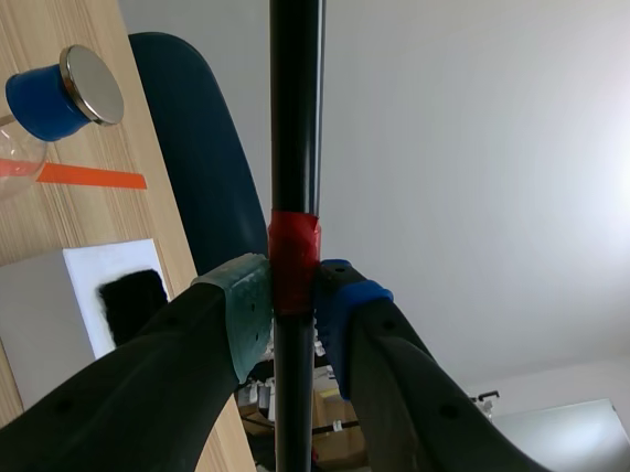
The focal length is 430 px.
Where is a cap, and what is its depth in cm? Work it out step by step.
Location: (78, 87)
Opposite edges: (19, 121), (111, 75)
Size in pixels = √((111 − 19)² + (121 − 75)²) = 103 px
Physical size ≈ 6.0 cm
Distance from the camera = focal length × physical size ÷ size in pixels = 430 × 6.0 ÷ 103 = 25.0 cm
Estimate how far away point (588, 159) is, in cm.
156.2
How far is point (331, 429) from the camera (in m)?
1.96
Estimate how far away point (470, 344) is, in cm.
234.8
